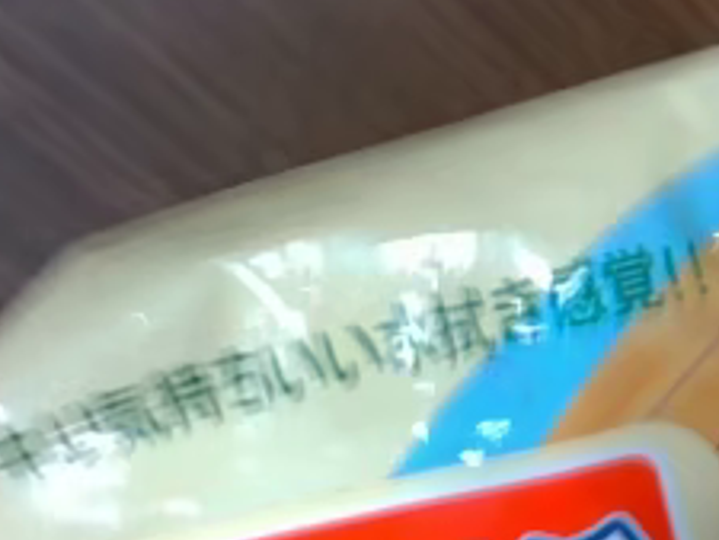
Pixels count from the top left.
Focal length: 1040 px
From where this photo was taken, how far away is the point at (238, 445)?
12.3 cm
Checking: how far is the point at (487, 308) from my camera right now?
11.6 cm
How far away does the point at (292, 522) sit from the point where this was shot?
12.1 cm
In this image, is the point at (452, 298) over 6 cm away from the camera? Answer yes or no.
yes
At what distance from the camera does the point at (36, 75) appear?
15.1 cm
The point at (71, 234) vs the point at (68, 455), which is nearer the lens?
the point at (68, 455)
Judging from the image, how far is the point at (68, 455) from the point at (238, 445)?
1.9 cm
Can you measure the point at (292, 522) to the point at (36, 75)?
7.0 cm
